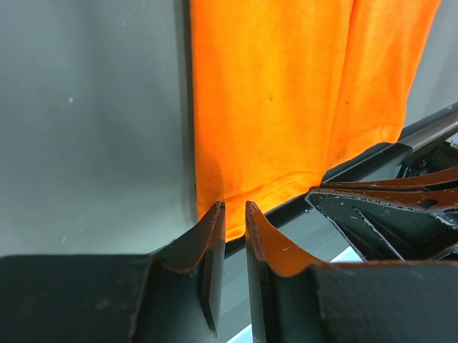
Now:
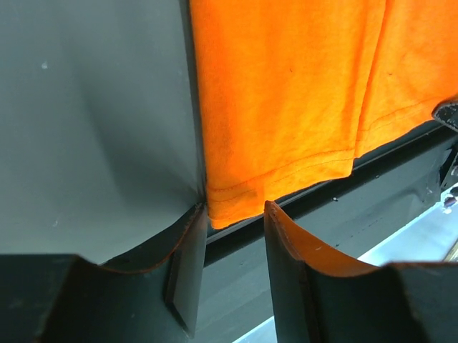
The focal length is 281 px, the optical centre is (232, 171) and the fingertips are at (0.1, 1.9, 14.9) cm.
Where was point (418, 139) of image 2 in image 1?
[375, 156]
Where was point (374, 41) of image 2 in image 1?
[338, 79]
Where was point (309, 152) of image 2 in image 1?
[288, 171]
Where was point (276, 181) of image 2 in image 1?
[262, 197]
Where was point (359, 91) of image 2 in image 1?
[329, 121]
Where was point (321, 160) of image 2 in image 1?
[296, 178]
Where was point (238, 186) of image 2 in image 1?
[228, 201]
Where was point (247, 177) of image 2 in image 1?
[236, 193]
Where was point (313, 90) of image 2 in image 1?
[291, 117]
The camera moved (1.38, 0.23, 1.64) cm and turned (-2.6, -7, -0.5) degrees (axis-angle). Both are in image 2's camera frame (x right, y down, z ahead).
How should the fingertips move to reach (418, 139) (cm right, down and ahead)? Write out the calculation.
In image 1: (375, 156)
Lens distortion: small
With the camera's turn undone = (375, 156) rotated by (2.6, 7, 0.5) degrees = (422, 143)
Parallax in x = 422 - 418 = 4 px, too small to triangulate
Estimated depth ≈ 27.0 cm
Right of the camera ≈ 18.2 cm
Down from the camera ≈ -3.2 cm
From the fingertips = (right, down, depth) - fingertips = (18.2, -3.2, 27.0) - (0.1, 1.9, 14.9) = (18.1, -5.1, 12.1) cm
Would closing now pinch that exact spot? no
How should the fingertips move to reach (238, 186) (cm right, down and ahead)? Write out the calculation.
In image 1: (228, 201)
Lens distortion: small
With the camera's turn undone = (228, 201) rotated by (2.6, 7, 0.5) degrees = (262, 188)
Parallax in x = 262 - 238 = 24 px
Pixels from centre = 262 - 232 = 30 px
Depth = (focal length × move right - pixels from centre × move ahead) / parallax = (281 × 1.38 - 30 × 1.64) / 24 = (387.78 - 49.2) / 24 = 338.58 / 24 = 14.1 cm
Right of the camera = (x - centre x) × depth / focal length = (238 - 232) × 14.1 / 281 = 0.3 cm
Down from the camera = (y - centre y) × depth / focal length = (186 - 171) × 14.1 / 281 = 0.8 cm
From the fingertips = (right, down, depth) - fingertips = (0.3, 0.8, 14.1) - (0.1, 1.9, 14.9) = (0.2, -1.1, -0.8) cm
Would closing now pinch that exact spot? maybe
